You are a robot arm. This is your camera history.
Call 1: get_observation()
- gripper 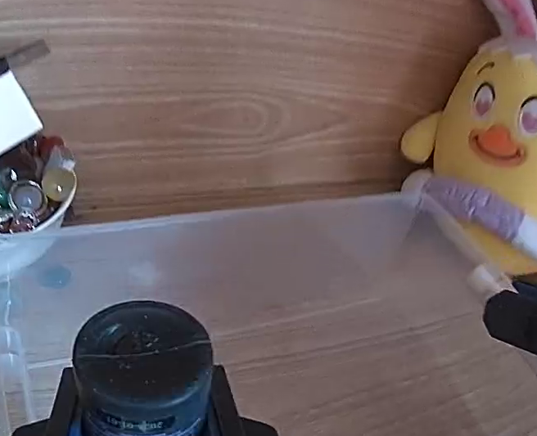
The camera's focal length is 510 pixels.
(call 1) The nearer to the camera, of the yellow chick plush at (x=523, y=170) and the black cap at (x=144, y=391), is the black cap.
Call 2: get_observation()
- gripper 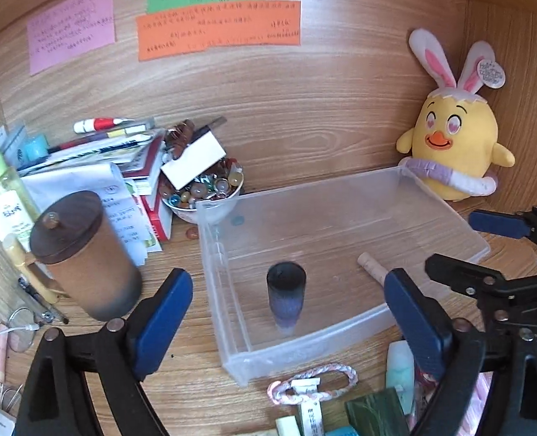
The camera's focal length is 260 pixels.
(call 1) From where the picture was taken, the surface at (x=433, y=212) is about 29.6 cm away.
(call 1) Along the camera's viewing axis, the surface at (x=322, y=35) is 34.7 cm out.
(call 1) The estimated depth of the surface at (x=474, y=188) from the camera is 32.9 cm.
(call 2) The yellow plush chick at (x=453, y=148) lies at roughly 28.3 cm from the camera.
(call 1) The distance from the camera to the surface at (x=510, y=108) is 32.8 cm.
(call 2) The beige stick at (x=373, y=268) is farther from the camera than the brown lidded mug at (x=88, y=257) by 8.8 cm.
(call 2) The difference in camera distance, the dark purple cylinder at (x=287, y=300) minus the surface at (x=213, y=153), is -12.2 cm.
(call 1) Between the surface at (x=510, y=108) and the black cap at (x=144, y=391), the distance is 33.5 cm.
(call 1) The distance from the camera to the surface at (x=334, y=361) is 27.6 cm.
